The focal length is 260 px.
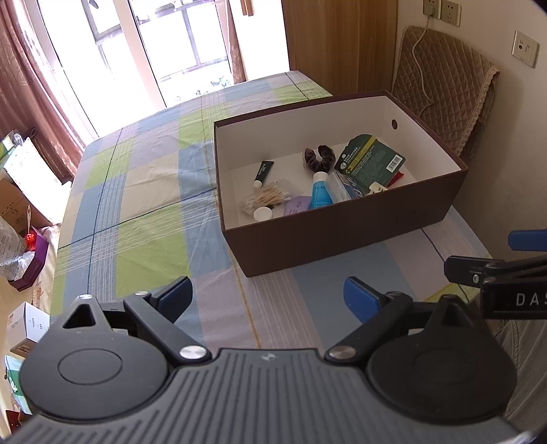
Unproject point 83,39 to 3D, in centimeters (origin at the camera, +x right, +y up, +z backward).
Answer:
(-156.2, 151.0, -131.2)

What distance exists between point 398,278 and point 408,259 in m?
0.04

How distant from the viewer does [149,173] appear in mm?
543

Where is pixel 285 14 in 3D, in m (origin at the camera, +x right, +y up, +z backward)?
(0.054, 0.646, -0.620)

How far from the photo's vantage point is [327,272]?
34.4 cm

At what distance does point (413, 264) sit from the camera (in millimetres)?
326

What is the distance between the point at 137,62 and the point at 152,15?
4.405 ft

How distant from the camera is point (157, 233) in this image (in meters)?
0.43

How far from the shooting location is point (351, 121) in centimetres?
46.3

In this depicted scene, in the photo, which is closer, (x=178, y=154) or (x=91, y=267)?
(x=91, y=267)

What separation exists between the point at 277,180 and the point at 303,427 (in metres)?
0.43

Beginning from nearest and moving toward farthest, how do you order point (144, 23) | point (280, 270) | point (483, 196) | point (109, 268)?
point (280, 270) → point (109, 268) → point (483, 196) → point (144, 23)

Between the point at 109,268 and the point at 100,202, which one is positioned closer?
the point at 109,268

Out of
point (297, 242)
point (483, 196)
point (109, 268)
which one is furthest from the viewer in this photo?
point (483, 196)

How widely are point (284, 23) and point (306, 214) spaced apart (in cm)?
72.8

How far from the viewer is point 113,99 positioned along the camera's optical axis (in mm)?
1519

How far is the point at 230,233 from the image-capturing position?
10.61 inches

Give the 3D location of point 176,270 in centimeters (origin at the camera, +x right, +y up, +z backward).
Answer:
(-14.6, -8.3, -38.0)

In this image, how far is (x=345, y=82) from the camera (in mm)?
882

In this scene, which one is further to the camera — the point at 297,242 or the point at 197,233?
the point at 197,233

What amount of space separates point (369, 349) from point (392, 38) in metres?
1.15

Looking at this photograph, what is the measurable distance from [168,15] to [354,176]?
10.038ft

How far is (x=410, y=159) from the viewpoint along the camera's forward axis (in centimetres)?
41.5
